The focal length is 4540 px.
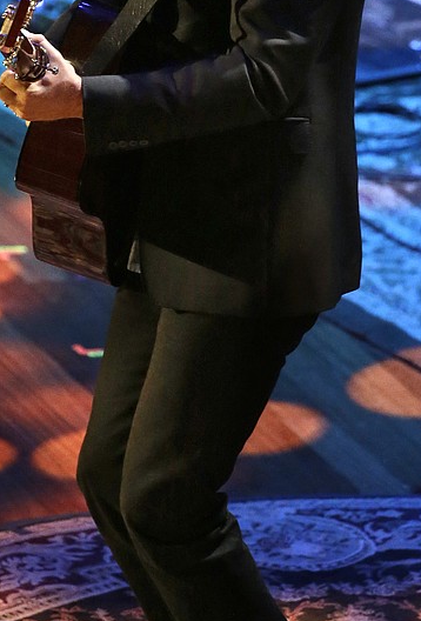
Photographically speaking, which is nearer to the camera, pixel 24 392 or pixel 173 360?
pixel 173 360

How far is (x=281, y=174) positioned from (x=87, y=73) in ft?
1.01

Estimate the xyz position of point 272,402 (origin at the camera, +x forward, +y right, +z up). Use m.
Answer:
(9.79, 0.13, -0.20)

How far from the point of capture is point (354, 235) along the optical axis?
6275mm

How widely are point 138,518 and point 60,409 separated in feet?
10.8

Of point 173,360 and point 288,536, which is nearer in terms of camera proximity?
point 173,360

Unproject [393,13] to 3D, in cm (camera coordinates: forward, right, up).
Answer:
(1478, 60, 97)

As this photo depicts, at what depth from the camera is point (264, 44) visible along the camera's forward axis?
5789 mm

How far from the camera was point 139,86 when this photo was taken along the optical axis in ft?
19.1

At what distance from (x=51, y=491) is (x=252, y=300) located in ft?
9.24

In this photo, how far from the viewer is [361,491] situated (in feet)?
29.6

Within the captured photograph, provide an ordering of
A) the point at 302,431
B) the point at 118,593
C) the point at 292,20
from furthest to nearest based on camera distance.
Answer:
the point at 302,431, the point at 118,593, the point at 292,20

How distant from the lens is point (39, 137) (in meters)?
6.37

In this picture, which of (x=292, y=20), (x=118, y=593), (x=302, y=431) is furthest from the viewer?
(x=302, y=431)

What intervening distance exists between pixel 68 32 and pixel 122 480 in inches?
24.8

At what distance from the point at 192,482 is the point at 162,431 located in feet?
0.28

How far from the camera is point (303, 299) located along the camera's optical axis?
20.1 feet

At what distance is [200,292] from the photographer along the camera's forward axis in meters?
6.15

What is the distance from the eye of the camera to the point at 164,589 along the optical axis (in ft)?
20.9

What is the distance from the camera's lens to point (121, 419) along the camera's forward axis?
6.51m

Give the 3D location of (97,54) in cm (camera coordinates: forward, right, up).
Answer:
(617, -15, 35)

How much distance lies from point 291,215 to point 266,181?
6cm

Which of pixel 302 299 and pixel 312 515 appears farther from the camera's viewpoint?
pixel 312 515
